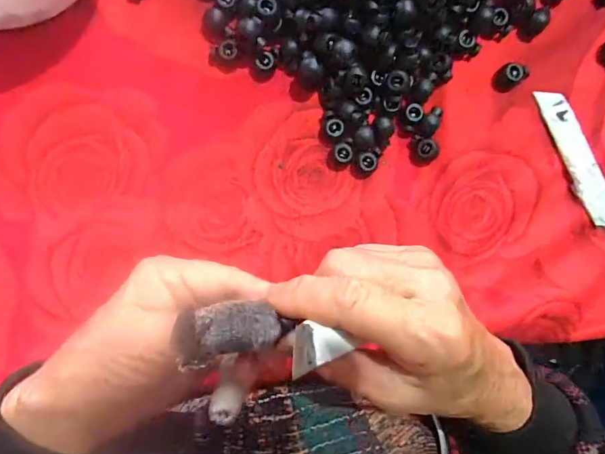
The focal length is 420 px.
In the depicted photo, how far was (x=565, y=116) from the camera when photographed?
0.894 feet

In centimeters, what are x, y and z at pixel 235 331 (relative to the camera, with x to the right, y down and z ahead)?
(-2.9, 4.6, 18.6)

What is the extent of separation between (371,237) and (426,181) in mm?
53

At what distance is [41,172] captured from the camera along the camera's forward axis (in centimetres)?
27.0

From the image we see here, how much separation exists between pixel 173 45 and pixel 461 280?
242 millimetres

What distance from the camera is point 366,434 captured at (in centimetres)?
23.4

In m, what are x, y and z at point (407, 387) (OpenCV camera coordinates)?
(0.046, 0.070, 0.180)

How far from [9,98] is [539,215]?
35.2 centimetres

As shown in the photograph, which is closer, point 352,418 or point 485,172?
point 352,418

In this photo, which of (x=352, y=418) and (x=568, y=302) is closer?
(x=352, y=418)

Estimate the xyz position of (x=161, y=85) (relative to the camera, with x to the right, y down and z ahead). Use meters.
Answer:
(-0.090, -0.091, 0.270)

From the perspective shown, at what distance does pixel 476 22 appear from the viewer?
0.257 m

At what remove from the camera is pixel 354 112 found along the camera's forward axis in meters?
0.264

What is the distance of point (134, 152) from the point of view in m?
0.274

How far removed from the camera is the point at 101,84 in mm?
268

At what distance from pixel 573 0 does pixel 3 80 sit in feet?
1.225

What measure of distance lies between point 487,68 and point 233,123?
173 millimetres

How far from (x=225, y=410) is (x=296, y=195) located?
138 mm

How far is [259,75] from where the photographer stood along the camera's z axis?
27.2 cm

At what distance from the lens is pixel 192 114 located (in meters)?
0.273
